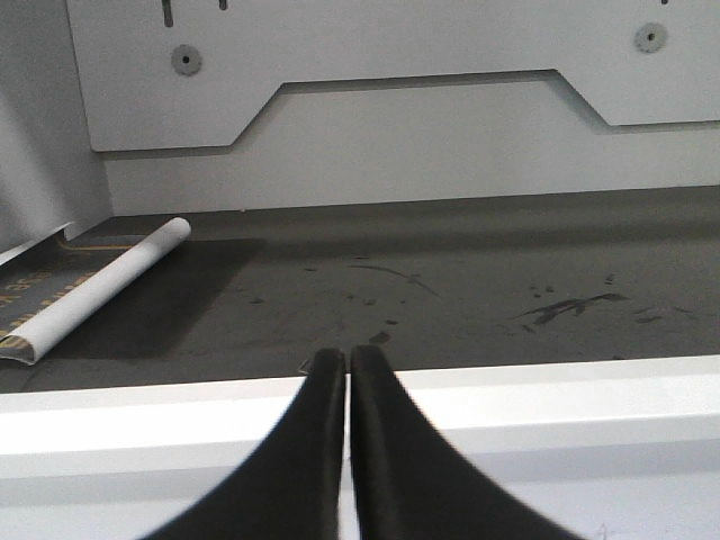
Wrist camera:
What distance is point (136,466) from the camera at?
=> approx. 358 mm
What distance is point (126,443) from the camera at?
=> approx. 355 mm
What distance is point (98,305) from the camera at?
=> approx. 590 mm
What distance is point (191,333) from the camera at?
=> approx. 538 mm
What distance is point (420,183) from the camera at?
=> approx. 1106 mm
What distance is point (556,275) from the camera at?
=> approx. 651 mm
